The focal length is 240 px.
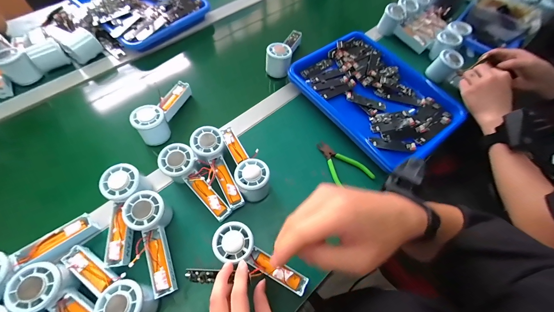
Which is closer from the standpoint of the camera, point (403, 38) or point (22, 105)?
point (22, 105)

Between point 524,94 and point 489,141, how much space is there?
272 mm

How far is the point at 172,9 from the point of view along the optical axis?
62.6 centimetres

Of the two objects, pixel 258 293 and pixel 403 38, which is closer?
pixel 258 293

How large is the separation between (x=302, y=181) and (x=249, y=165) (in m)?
0.114

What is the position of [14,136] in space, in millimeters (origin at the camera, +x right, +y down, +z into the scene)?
(-745, -56, 680)

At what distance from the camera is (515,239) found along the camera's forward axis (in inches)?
10.84

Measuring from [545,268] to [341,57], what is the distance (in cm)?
49.3

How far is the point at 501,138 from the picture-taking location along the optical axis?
439mm

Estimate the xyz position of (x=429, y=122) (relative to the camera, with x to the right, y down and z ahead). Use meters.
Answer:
(0.328, -0.073, 0.515)

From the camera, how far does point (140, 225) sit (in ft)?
1.155

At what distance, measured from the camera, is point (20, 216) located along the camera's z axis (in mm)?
687

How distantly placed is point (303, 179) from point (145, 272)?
29.3 cm

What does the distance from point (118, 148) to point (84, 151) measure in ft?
0.355

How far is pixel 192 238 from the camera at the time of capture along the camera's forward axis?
1.324ft

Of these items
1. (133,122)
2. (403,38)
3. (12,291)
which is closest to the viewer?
(12,291)

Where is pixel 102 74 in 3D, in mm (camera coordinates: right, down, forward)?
(-444, -208, 612)

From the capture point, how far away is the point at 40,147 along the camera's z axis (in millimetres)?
737

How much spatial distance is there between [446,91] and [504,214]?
0.280m

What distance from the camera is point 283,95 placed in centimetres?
53.3

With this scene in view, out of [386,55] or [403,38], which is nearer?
[386,55]

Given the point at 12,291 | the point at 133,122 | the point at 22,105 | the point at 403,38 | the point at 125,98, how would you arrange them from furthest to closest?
1. the point at 125,98
2. the point at 403,38
3. the point at 22,105
4. the point at 133,122
5. the point at 12,291

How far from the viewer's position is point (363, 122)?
19.93 inches
